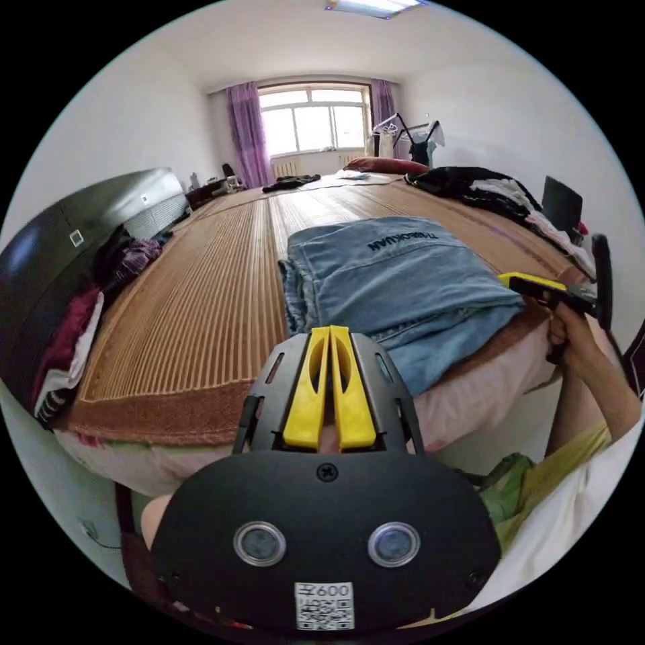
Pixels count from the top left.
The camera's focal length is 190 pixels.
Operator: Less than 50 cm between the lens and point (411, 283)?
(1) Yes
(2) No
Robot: (1)
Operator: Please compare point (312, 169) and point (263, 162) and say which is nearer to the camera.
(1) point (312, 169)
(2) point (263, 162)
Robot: (2)
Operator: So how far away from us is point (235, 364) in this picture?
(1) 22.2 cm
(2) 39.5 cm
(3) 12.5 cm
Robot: (1)
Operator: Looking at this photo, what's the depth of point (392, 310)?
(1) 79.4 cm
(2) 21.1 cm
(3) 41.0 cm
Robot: (2)
